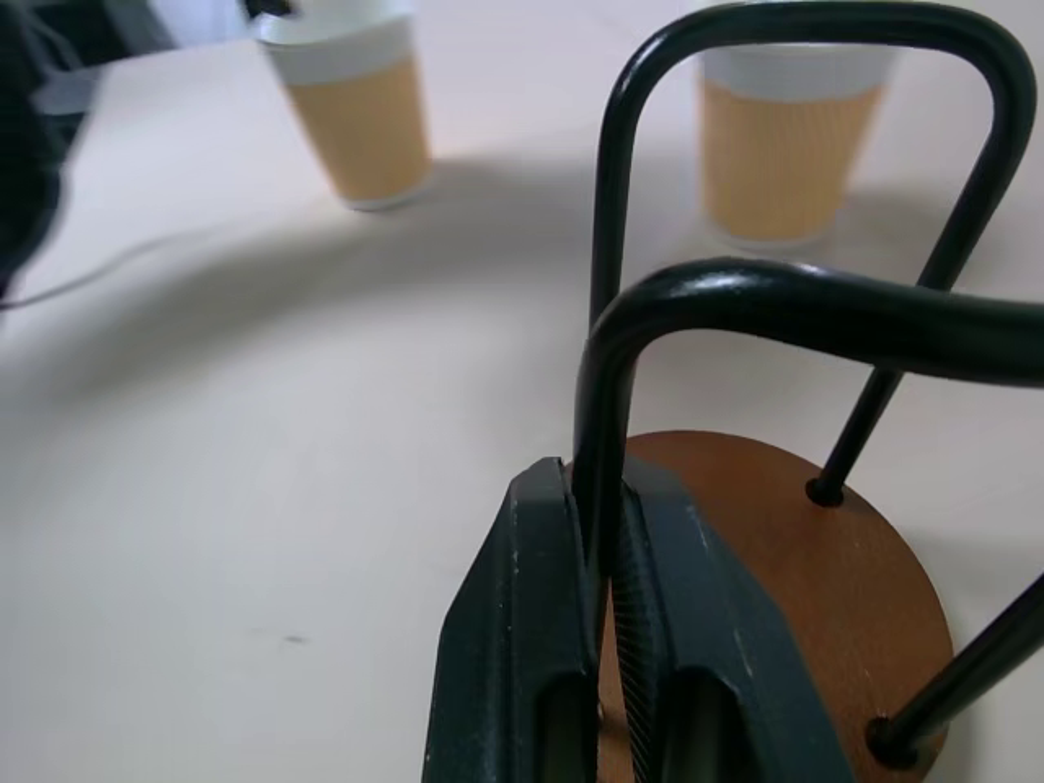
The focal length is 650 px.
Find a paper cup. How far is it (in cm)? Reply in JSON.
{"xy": [788, 106], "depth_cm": 23.2}
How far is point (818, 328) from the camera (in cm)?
5.6
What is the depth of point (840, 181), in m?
0.26
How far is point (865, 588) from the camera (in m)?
0.15
